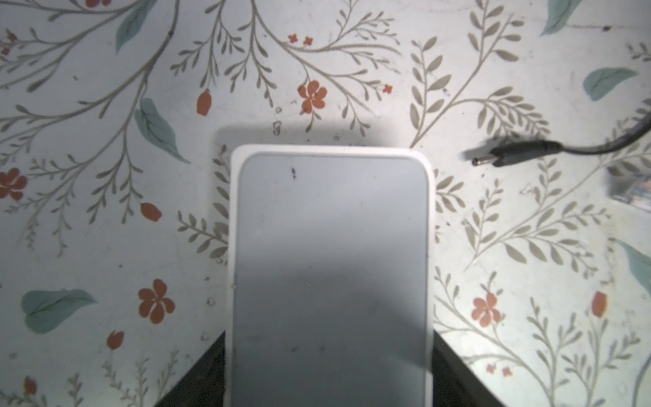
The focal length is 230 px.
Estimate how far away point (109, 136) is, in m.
0.101
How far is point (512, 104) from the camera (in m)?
0.099
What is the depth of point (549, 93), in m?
0.099
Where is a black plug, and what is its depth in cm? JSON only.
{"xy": [514, 153], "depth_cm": 9.2}
